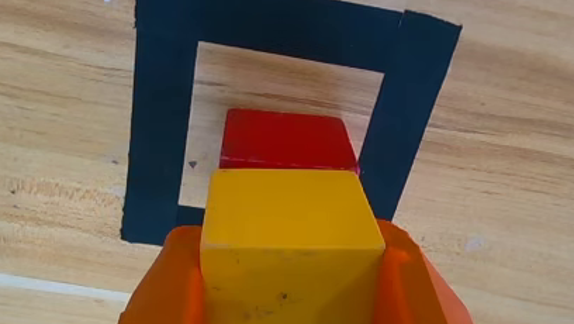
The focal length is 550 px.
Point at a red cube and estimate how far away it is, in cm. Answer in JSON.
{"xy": [287, 140], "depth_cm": 17.1}
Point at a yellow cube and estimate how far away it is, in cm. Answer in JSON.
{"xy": [290, 248], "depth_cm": 12.0}
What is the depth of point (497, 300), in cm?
23.2
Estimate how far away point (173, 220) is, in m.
0.21
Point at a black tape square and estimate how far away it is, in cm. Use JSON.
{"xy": [163, 114], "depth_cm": 19.1}
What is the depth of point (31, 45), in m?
0.18
